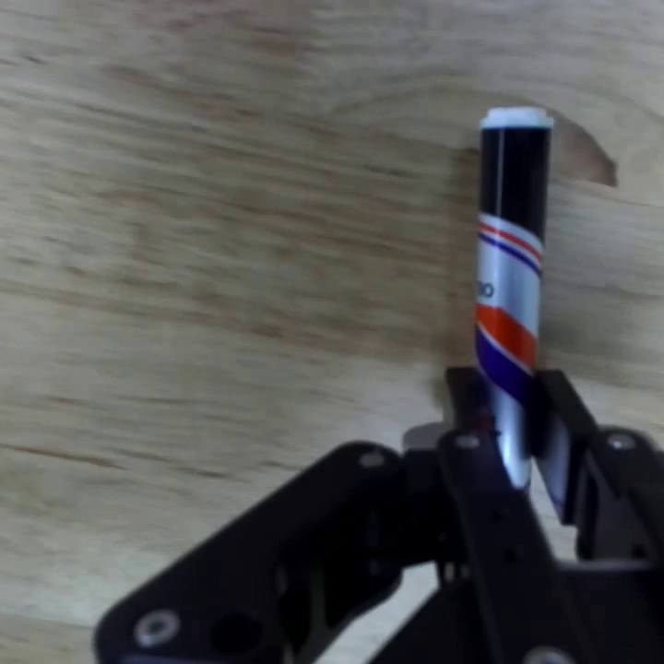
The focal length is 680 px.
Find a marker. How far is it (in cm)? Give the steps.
Location: (516, 127)
Endpoints: (477, 294), (539, 298)
Span in the image = sqrt((539 - 477)^2 + (298 - 294)^2) = 62 px
Physical span: about 1.5 cm
Depth = focal length * physical span / span in the image = 680 * 1.5 / 62 = 16.5 cm
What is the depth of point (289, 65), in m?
0.163
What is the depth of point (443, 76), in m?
0.165
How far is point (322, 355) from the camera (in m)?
0.180
